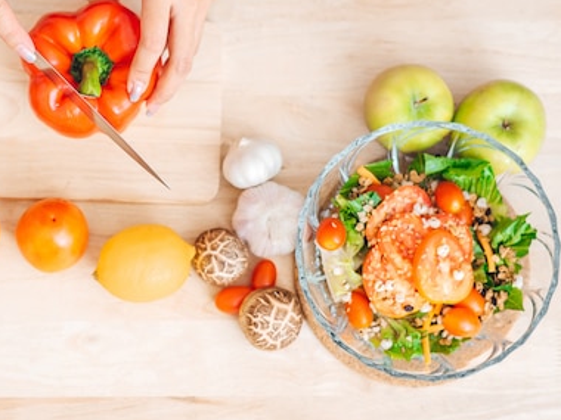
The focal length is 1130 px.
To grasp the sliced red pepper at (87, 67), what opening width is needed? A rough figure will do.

The real width of the sliced red pepper at (87, 67) is roughly 10 centimetres.

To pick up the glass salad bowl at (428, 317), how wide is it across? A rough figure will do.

The glass salad bowl at (428, 317) is roughly 21 centimetres across.

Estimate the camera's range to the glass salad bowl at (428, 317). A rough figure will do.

In camera coordinates, the glass salad bowl at (428, 317) has a depth of 87 centimetres.

